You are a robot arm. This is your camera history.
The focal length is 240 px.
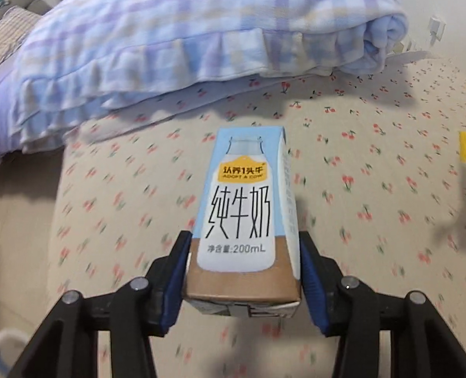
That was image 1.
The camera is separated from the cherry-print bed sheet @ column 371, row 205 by 0.200 meters.
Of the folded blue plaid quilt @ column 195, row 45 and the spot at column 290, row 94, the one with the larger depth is the spot at column 290, row 94.
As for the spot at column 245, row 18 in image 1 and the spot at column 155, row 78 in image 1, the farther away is the spot at column 155, row 78 in image 1.
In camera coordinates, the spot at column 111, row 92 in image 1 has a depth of 0.264 meters.
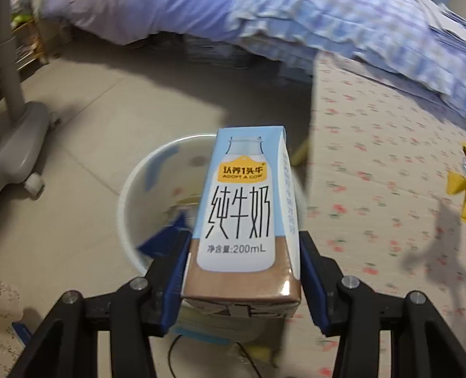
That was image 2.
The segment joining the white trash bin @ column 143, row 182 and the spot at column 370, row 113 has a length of 0.331 meters.
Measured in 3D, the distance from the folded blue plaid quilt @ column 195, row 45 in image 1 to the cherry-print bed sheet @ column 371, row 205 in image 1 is 0.247 meters.
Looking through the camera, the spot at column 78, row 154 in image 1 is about 0.277 meters away.
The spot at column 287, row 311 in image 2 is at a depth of 0.091 meters.
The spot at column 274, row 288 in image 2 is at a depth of 0.083 meters.
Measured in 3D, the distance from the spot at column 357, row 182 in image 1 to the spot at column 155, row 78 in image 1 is 0.250 meters.
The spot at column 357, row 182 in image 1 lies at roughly 0.215 meters from the camera.
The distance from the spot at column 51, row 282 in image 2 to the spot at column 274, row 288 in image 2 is 0.601 meters.
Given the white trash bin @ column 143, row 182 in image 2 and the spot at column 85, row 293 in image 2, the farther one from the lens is the spot at column 85, row 293 in image 2.
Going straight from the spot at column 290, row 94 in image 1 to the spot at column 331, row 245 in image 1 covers 0.201 meters.
